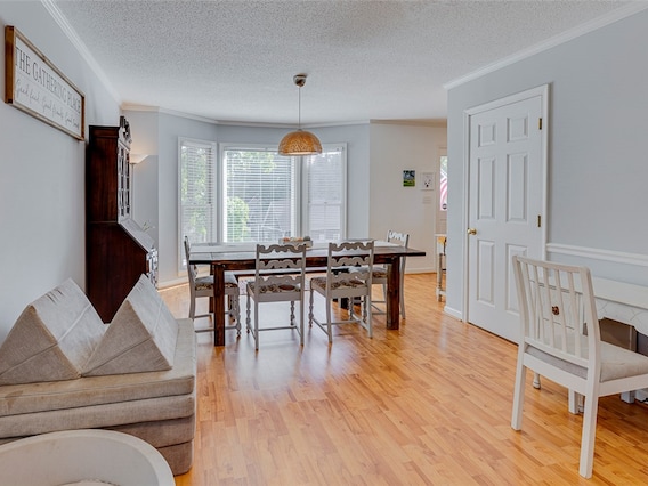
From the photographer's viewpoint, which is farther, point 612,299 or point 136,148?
point 136,148

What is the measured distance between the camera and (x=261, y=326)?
4445 mm

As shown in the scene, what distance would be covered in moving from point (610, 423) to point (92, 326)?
9.55 feet

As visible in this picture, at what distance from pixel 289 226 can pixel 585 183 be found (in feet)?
16.5

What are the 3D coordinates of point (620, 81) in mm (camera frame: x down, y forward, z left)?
(-1058, 2977, -1940)

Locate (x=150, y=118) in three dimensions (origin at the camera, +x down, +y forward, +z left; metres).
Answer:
(-1.69, 6.13, 2.35)

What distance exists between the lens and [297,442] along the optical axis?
2324 millimetres

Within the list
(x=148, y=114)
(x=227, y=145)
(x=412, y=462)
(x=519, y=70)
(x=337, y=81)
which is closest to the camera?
(x=412, y=462)

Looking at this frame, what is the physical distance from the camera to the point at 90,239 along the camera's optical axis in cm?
367

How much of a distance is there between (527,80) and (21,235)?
12.4 feet

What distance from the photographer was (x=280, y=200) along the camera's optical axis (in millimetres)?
7570

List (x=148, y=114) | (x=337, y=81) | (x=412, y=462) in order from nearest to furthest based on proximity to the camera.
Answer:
(x=412, y=462) < (x=337, y=81) < (x=148, y=114)

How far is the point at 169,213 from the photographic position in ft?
21.2

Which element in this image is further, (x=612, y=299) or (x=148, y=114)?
(x=148, y=114)

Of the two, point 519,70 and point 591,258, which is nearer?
point 591,258

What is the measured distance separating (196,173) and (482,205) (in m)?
4.35

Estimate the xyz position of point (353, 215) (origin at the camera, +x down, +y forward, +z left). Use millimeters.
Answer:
(-460, 7465, -477)

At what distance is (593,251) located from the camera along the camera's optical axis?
3176mm

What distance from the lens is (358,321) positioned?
4.45 meters

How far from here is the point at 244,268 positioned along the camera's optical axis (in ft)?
12.4

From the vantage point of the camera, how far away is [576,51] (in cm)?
330

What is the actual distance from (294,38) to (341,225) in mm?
4282

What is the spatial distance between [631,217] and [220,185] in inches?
224
